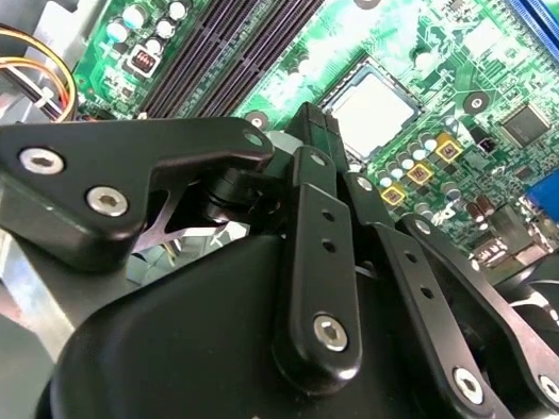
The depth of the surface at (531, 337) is 4 in.
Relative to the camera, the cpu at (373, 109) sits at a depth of 8 in.
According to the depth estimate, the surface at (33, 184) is 3 in from the camera.
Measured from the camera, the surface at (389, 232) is 4 in away.
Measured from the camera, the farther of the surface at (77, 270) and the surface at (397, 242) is the surface at (397, 242).
